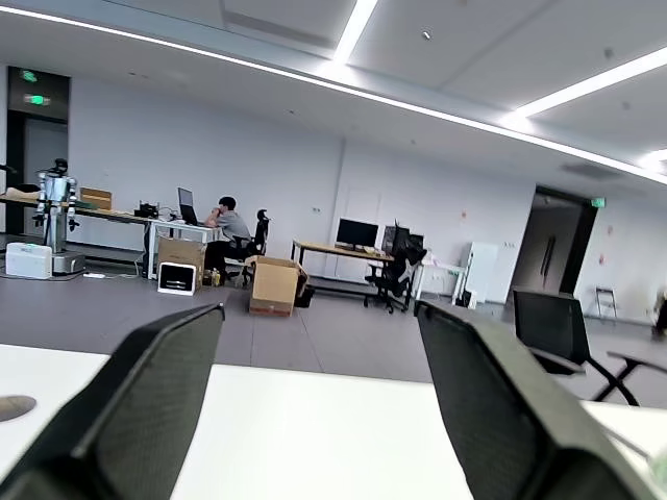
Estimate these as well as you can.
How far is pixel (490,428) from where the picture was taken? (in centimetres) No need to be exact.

About 6 cm.

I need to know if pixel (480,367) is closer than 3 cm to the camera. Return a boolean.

False

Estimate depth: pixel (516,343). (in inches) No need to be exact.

Somewhere near 3 in.

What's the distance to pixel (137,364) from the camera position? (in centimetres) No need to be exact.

Roughly 6 cm.

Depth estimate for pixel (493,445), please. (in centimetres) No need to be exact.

Pixel (493,445) sits about 6 cm away.

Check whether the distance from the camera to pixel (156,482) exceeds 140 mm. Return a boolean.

False

